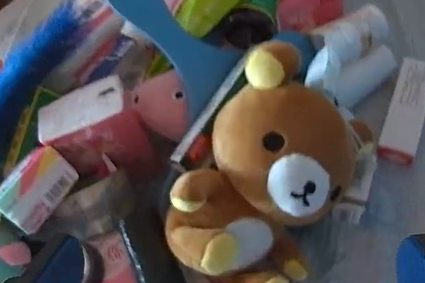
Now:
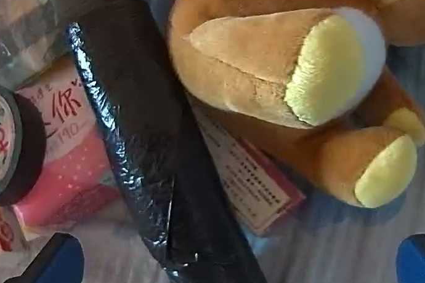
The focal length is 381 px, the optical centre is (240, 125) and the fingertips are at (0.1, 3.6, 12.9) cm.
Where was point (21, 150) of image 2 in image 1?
[91, 274]
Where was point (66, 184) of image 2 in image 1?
out of view
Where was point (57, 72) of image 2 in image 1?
[110, 235]
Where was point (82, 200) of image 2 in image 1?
out of view
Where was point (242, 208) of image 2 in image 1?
out of view
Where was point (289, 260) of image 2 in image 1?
out of view
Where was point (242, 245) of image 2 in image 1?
out of view
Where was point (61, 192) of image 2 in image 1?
out of view
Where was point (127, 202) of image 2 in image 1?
out of view
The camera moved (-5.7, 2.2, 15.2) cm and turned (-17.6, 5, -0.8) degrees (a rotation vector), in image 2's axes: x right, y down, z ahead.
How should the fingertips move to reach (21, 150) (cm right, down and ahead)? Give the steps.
In image 1: (91, 274)
Lens distortion: too large to triangulate
Depth ≈ 13.7 cm
Right of the camera ≈ -9.0 cm
Down from the camera ≈ 1.0 cm
Offset = (right, down, depth) − fingertips = (-9.0, 1.0, 13.7) − (0.1, 3.6, 12.9) = (-9.1, -2.6, 0.8) cm
Between the fingers? no
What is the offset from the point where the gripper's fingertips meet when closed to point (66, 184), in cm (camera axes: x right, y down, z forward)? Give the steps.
In image 1: out of view, so can't triangulate
Depth ≈ 15.0 cm
Right of the camera ≈ -7.5 cm
Down from the camera ≈ 2.6 cm
Offset = (right, down, depth) − fingertips = (-7.5, 2.6, 15.0) − (0.1, 3.6, 12.9) = (-7.6, -1.0, 2.1) cm
Between the fingers? no
